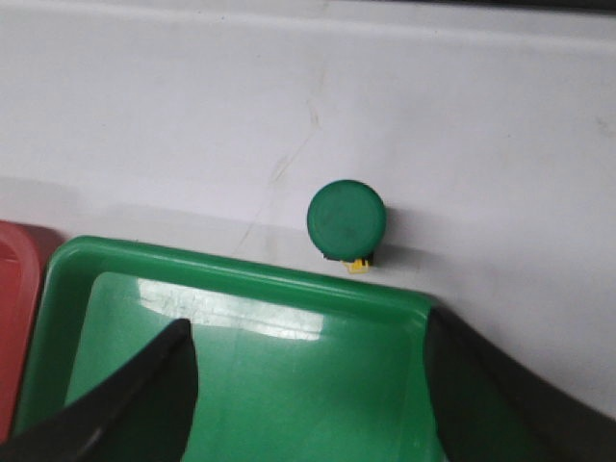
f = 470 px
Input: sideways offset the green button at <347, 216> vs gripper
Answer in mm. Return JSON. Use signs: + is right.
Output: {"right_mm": 17}
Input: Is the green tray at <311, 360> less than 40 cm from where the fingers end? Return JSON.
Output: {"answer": true}
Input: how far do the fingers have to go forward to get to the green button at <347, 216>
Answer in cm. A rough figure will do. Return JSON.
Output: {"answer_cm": 11}
